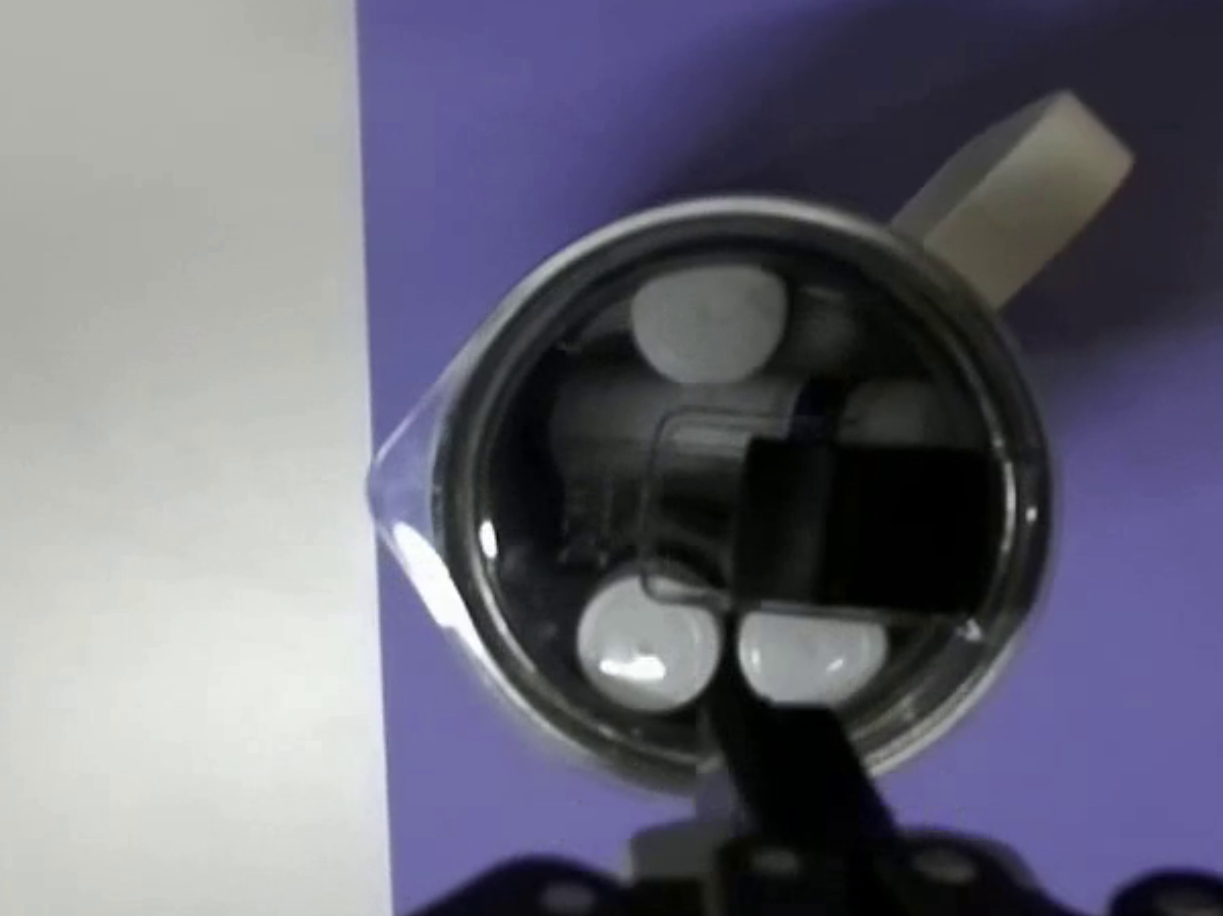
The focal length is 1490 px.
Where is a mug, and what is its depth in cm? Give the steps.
Position in the image: (749, 318)
Opposite edges: (712, 196), (873, 768)
Size in pixels = sqrt((873 - 712)**2 + (768 - 196)**2) = 594 px
True size ~ 8.2 cm
Distance = focal length * true size / size in pixels = 1490 * 8.2 / 594 = 20.6 cm
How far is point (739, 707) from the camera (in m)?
0.16
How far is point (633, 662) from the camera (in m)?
0.22
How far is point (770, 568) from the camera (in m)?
0.21
